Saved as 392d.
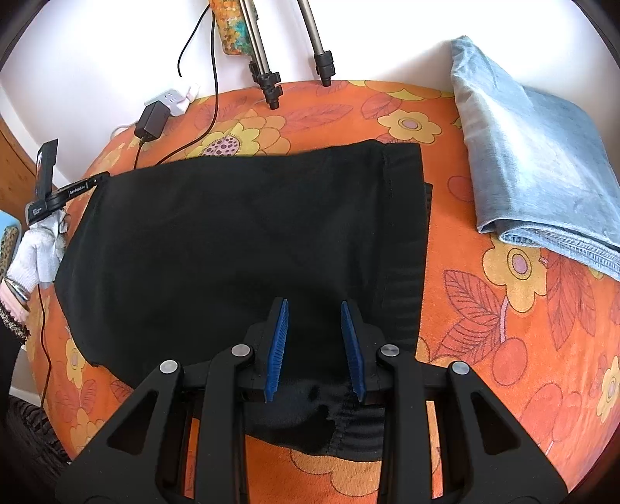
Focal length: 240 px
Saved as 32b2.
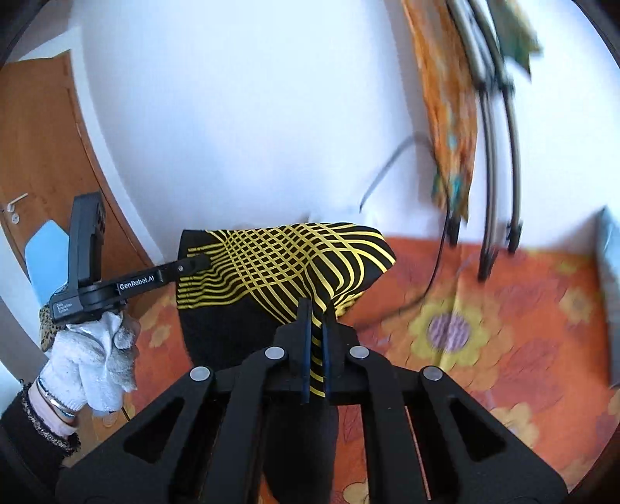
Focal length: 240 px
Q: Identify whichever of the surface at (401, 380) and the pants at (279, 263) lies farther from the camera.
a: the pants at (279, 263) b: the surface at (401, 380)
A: a: the pants at (279, 263)
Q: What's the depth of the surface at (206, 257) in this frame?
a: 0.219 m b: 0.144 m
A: a: 0.219 m
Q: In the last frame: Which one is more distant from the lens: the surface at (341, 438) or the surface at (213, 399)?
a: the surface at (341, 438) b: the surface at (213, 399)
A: a: the surface at (341, 438)
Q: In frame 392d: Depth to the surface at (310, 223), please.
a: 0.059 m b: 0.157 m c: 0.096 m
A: b: 0.157 m
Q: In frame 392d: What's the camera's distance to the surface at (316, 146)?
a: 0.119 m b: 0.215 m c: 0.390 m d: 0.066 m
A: b: 0.215 m
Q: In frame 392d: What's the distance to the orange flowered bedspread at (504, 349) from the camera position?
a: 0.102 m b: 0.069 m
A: a: 0.102 m
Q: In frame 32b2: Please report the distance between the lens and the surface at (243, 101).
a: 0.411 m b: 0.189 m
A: a: 0.411 m
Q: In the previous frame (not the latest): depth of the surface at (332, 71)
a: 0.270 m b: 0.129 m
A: a: 0.270 m
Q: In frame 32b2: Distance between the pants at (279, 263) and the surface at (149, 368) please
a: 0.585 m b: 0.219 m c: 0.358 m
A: c: 0.358 m
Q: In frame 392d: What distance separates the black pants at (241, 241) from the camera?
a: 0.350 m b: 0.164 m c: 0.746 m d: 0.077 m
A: b: 0.164 m
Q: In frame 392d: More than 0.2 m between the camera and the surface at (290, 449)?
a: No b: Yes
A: a: No
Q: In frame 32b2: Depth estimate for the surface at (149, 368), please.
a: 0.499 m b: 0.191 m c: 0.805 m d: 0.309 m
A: d: 0.309 m
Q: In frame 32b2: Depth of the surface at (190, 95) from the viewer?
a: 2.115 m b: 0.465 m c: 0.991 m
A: b: 0.465 m
